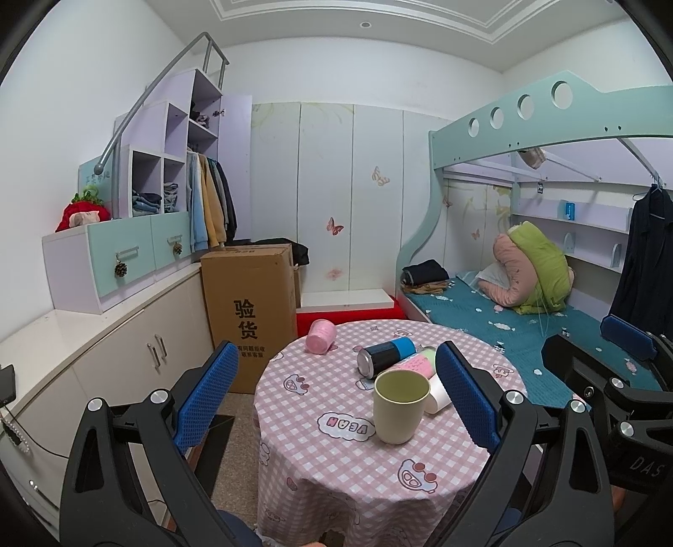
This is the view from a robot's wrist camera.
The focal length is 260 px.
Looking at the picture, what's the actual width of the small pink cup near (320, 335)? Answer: 6.4 cm
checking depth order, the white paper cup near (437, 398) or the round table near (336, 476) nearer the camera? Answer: the round table
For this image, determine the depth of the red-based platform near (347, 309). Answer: 167.5 cm
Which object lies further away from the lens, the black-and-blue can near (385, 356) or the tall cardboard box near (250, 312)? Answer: the tall cardboard box
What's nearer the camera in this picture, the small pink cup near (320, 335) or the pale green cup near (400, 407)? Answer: the pale green cup
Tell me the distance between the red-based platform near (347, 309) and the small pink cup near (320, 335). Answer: 111.2 cm
